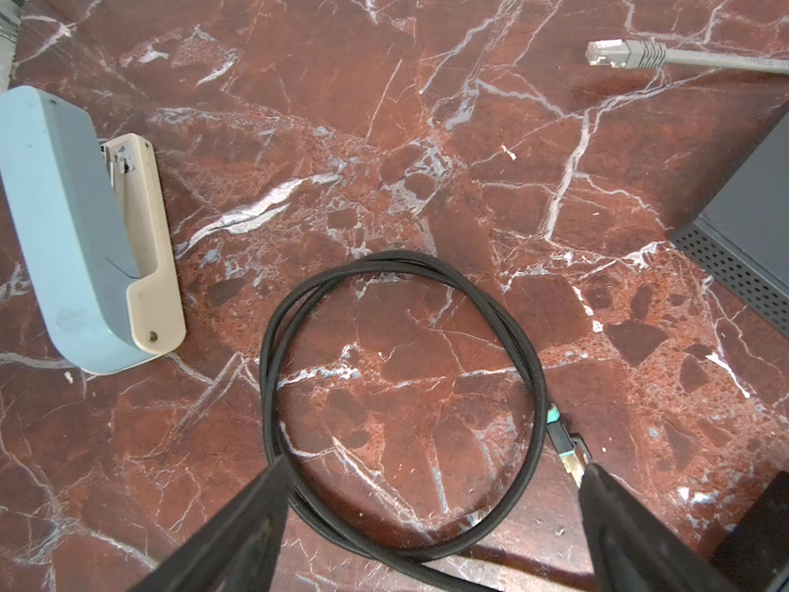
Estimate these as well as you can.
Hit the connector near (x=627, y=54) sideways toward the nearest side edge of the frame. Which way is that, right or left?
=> right
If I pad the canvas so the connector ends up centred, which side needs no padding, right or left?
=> left
